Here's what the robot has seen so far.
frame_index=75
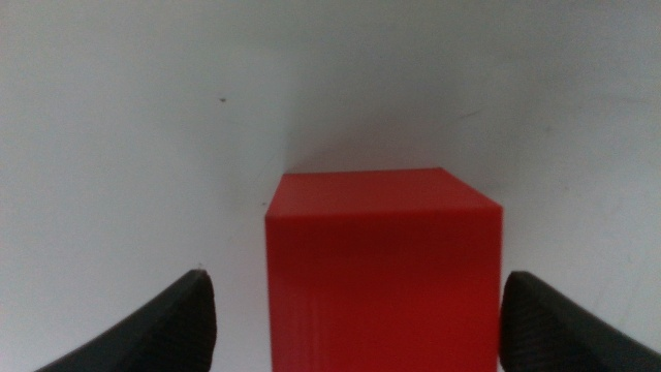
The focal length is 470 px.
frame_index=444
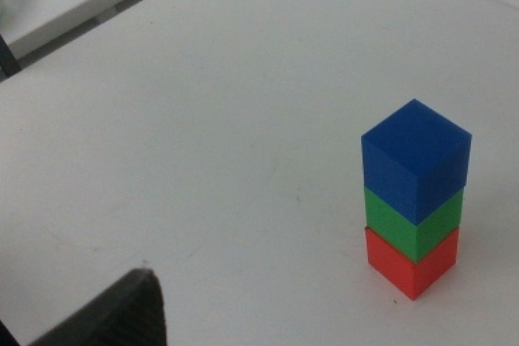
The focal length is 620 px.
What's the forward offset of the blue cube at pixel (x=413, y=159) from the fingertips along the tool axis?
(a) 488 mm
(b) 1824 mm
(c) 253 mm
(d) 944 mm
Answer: c
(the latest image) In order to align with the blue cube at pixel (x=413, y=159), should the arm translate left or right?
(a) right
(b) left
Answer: a
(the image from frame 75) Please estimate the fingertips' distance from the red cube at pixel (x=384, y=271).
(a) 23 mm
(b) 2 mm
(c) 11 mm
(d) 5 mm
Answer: a
